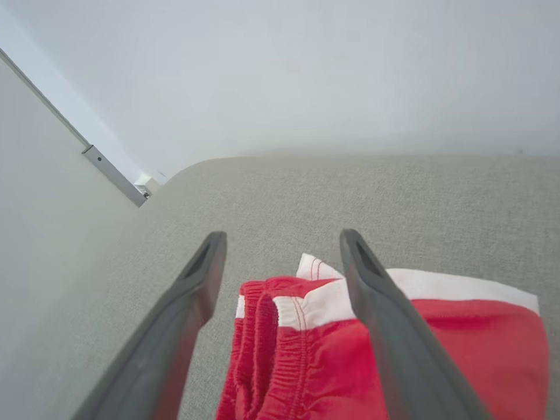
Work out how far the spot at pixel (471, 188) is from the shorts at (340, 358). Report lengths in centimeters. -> 19.8 centimeters
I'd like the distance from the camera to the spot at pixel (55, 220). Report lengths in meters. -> 0.897 meters
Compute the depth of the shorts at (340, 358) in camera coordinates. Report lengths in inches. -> 5.8 inches
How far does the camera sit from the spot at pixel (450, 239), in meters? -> 0.214 meters
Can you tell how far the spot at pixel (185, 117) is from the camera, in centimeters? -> 73.0 centimeters
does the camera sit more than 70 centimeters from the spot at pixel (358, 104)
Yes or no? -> no
